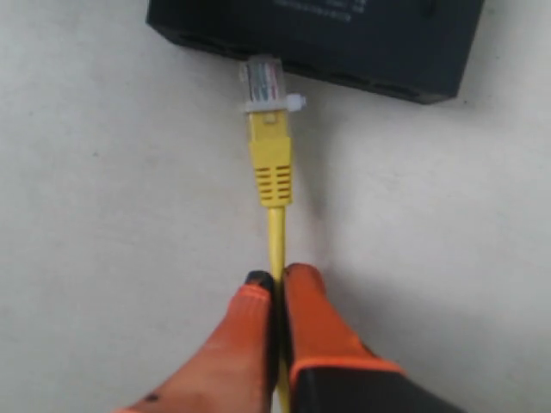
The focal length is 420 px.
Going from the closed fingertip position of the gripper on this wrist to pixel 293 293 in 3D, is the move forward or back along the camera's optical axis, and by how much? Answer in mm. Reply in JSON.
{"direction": "back", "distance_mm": 22}

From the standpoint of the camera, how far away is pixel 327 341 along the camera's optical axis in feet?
0.259

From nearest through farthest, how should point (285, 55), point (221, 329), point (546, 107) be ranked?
point (221, 329), point (285, 55), point (546, 107)

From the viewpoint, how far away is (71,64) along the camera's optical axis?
136mm

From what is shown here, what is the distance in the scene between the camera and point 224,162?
137mm

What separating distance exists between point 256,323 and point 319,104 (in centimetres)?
7.4

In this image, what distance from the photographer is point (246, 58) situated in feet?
0.410

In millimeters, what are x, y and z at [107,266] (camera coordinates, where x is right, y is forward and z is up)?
(-56, 143, -26)

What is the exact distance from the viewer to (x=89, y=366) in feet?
0.483

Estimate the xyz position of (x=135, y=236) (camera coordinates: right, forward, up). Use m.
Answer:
(-0.046, 0.141, -0.016)

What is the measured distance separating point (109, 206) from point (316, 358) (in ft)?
0.308

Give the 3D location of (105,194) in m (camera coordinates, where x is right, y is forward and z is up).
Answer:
(-0.055, 0.140, -0.002)

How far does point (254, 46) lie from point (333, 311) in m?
0.069

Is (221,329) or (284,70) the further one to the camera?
(284,70)

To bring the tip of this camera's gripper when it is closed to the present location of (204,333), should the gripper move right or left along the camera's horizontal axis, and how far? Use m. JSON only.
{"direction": "left", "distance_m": 0.025}

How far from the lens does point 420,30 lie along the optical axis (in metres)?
0.108

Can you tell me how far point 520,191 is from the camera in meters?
0.134

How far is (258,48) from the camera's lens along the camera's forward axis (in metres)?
0.111

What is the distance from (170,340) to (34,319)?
4.7 centimetres

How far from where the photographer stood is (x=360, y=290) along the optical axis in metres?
0.140

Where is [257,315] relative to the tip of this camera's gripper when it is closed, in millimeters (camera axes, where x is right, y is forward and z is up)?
(-5, -30, 7)

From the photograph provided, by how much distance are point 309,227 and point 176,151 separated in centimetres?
5.0

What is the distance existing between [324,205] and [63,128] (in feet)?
0.288

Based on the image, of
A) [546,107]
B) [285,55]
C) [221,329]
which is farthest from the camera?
[546,107]

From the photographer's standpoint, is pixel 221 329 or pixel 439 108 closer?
pixel 221 329

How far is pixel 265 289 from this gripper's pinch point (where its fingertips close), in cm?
2.1

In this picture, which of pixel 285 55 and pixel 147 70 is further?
pixel 147 70
